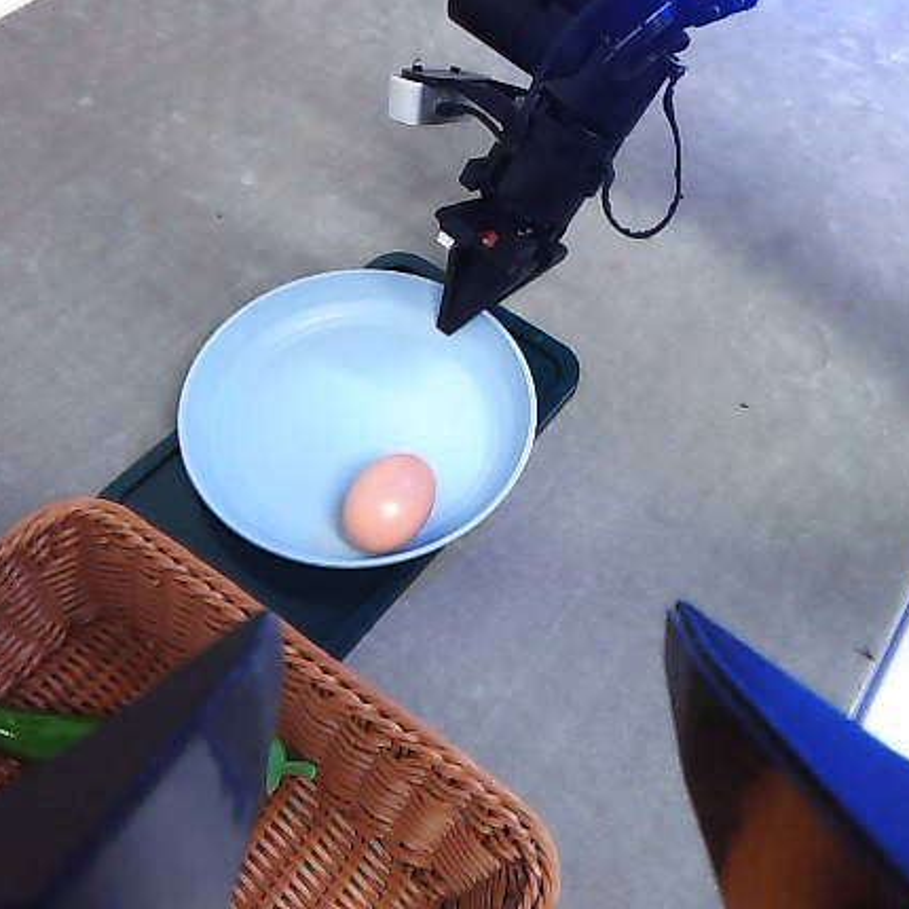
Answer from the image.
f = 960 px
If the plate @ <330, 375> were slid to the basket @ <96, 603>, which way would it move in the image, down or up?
Down.
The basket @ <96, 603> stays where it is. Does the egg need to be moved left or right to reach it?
Left.
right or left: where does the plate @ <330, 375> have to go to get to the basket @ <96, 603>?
Left.
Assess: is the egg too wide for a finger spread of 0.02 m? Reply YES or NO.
YES.
